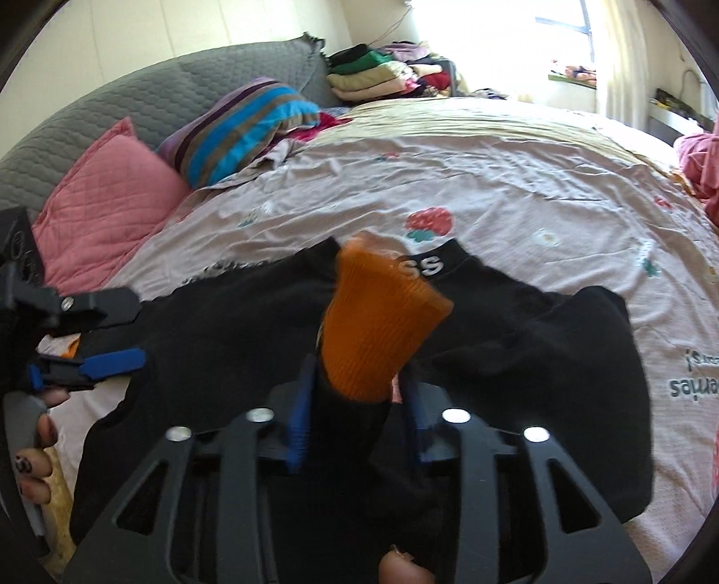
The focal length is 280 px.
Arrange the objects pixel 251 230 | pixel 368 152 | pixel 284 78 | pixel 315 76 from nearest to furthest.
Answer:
pixel 251 230 → pixel 368 152 → pixel 284 78 → pixel 315 76

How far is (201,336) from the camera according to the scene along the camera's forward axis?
0.243 metres

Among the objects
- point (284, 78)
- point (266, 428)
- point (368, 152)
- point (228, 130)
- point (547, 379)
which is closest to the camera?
point (266, 428)

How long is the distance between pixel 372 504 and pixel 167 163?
94.1cm

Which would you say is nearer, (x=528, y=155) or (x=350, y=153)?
(x=528, y=155)

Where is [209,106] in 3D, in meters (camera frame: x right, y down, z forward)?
(-0.602, -0.771, 0.806)

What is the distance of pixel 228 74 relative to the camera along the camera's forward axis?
831 mm

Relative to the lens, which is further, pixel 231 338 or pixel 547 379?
pixel 231 338

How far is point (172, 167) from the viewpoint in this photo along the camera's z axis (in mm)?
631

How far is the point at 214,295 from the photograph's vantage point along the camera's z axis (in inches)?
11.22

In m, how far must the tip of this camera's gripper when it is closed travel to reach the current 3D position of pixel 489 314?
0.122

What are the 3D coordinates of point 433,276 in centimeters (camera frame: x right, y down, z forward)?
(6.7, -1.7, 23.7)

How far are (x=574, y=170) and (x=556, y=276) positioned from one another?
0.310 m

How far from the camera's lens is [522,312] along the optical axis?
18.8 centimetres

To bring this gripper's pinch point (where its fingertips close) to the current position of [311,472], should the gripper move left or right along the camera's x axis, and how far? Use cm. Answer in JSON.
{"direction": "left", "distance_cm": 2.8}

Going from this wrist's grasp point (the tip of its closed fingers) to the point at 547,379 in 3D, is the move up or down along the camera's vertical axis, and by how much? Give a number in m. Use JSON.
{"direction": "down", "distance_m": 0.020}

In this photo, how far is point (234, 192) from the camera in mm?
554

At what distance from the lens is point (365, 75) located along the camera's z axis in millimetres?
1334

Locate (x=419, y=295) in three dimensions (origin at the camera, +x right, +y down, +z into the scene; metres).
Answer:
(0.019, 0.000, 0.082)

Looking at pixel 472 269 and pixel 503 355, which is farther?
pixel 472 269

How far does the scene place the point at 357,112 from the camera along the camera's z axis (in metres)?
1.135

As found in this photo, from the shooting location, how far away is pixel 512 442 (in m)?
0.067

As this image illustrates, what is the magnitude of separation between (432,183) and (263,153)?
1.785 ft

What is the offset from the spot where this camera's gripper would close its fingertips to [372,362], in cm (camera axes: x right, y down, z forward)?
(0.4, -1.3, -3.6)

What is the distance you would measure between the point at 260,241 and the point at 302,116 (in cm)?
73.2

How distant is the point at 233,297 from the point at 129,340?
0.567 feet

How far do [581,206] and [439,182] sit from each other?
22.2 cm
